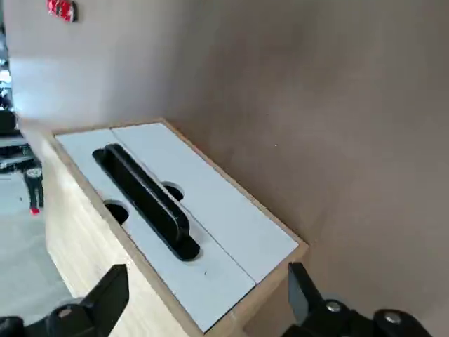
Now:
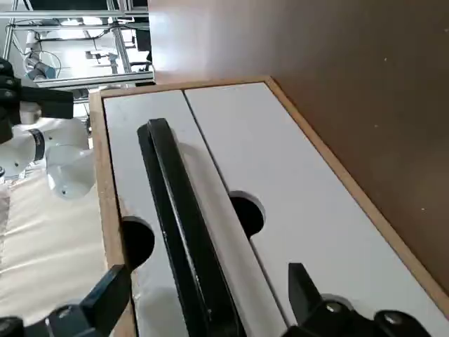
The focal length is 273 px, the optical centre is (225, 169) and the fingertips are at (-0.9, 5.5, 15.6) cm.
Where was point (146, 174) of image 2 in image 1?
[109, 177]
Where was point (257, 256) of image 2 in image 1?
[186, 208]
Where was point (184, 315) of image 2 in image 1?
[160, 235]
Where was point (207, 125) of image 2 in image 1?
[135, 148]
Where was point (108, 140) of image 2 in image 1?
[72, 160]
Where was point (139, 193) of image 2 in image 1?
[108, 188]
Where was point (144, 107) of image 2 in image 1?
[87, 140]
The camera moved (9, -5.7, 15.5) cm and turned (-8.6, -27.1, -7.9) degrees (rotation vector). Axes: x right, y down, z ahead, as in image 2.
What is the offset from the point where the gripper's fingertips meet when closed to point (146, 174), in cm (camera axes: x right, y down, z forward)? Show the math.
Same point in image 1: (109, 177)
Lens distortion: small
Without the rotation = (109, 177) rotated by (8.6, 27.1, 7.9) degrees = (247, 130)
Parallax in x = 247 - 146 = 101 px
Pixels from centre = 247 - 225 = 22 px
Depth = (focal length * move right - pixels from centre * move ahead) / parallax = (273 * 9 - 22 * 15.5) / 101 = (2457 - 341) / 101 = 2116 / 101 = 21.0 cm
Right of the camera = (x - centre x) * depth / focal length = (146 - 225) * 21.0 / 273 = -6.1 cm
Down from the camera = (y - centre y) * depth / focal length = (174 - 169) * 21.0 / 273 = 0.4 cm
Offset = (right, down, depth) - fingertips = (-6.1, 0.4, 21.0) - (-0.9, 5.5, 15.6) = (-5.2, -5.1, 5.4) cm
Would closing now pinch that exact spot? no
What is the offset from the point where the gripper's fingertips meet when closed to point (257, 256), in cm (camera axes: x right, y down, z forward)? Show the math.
Same point in image 1: (186, 208)
Lens distortion: small
Without the rotation = (186, 208) rotated by (8.6, 27.1, 7.9) degrees = (316, 170)
Parallax in y = 170 - 256 = -86 px
Pixels from centre = 170 - 169 = 1 px
Depth = (focal length * move down - pixels from centre * move ahead) / parallax = (273 * (-5.7) - 1 * 15.5) / (-86) = (-1556.1 - 15.5) / (-86) = -1571.6 / (-86) = 18.3 cm
Right of the camera = (x - centre x) * depth / focal length = (257 - 225) * 18.3 / 273 = 2.1 cm
Down from the camera = (y - centre y) * depth / focal length = (256 - 169) * 18.3 / 273 = 5.8 cm
Offset = (right, down, depth) - fingertips = (2.1, 5.8, 18.3) - (-0.9, 5.5, 15.6) = (3.0, 0.3, 2.7) cm
Would closing now pinch that exact spot? no
